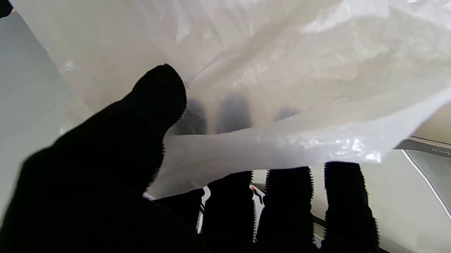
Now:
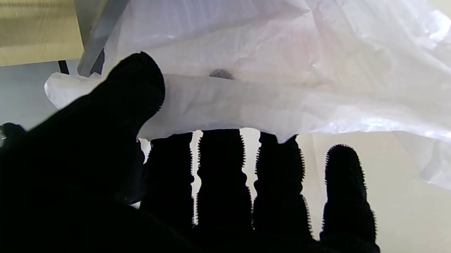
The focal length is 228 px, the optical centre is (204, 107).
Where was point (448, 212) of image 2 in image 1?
out of view
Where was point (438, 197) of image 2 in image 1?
out of view
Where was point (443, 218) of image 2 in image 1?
out of view
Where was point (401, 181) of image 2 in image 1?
out of view
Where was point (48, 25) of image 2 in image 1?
out of view
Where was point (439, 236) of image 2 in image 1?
out of view
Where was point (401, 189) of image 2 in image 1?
out of view
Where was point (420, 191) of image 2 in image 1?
out of view
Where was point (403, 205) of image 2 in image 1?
out of view
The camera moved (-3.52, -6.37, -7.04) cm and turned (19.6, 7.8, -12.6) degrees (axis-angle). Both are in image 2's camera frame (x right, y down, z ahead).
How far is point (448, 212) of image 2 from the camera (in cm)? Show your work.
In image 1: out of view, so can't triangulate
Depth by eye: about 28.9 cm
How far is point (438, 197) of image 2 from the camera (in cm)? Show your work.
In image 1: out of view, so can't triangulate
Depth by eye: about 29.8 cm
